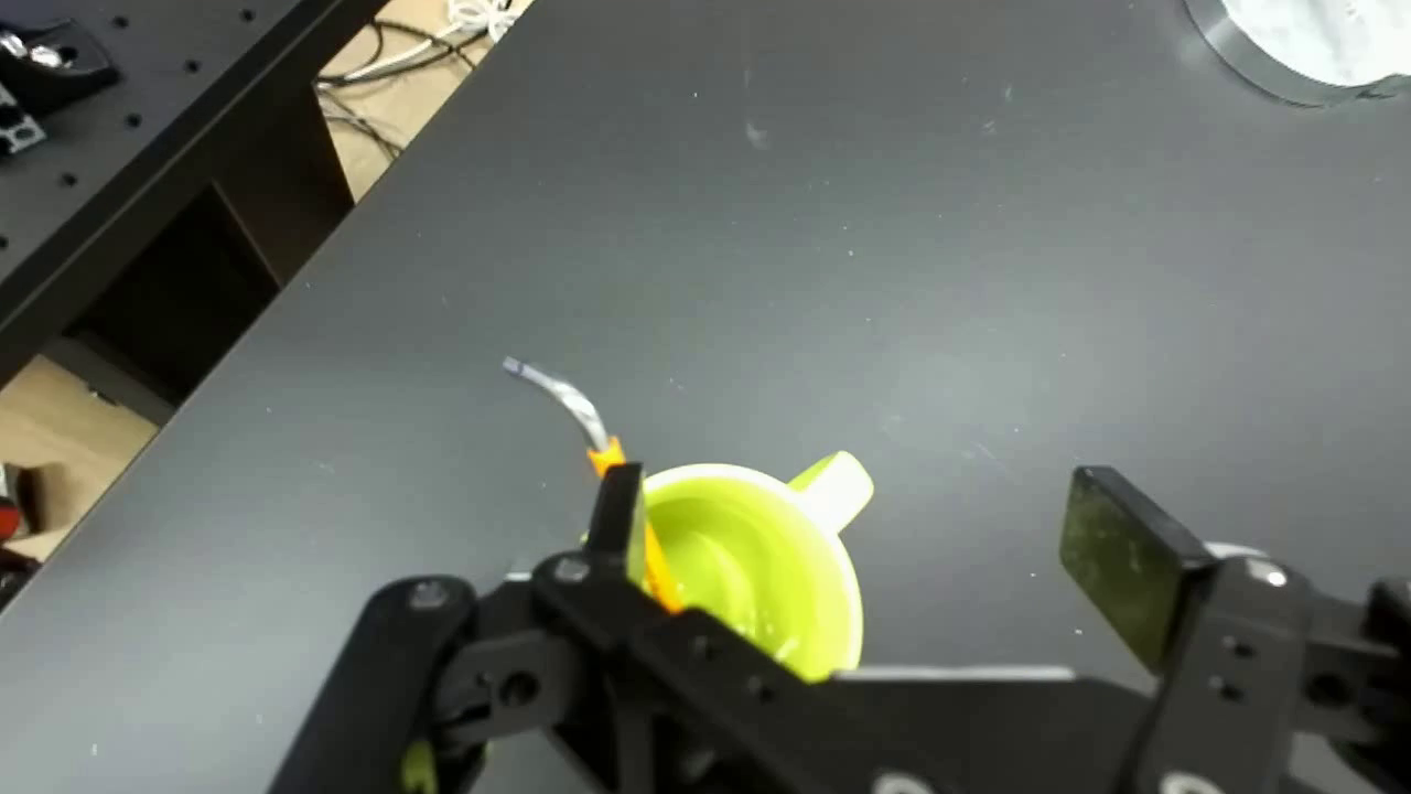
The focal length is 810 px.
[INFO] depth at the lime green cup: 293 mm
